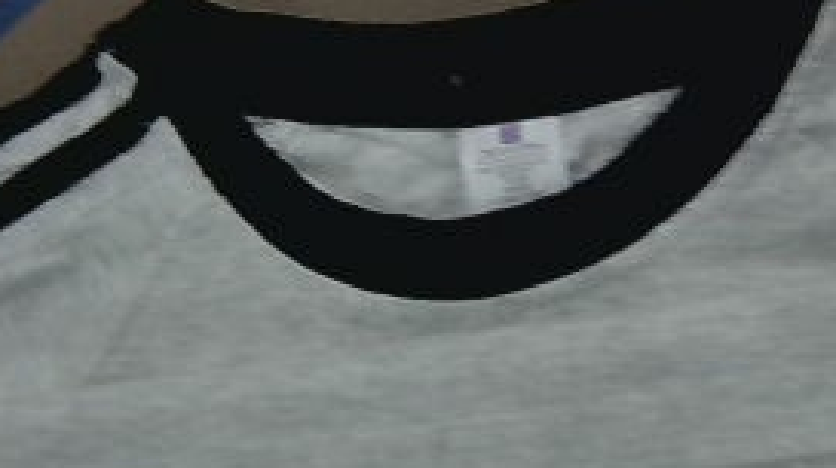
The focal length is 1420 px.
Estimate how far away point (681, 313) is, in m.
0.34
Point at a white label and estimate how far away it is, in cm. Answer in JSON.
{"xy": [515, 163], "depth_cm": 35.6}
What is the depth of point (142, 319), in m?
0.37
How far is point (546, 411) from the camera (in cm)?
34.2
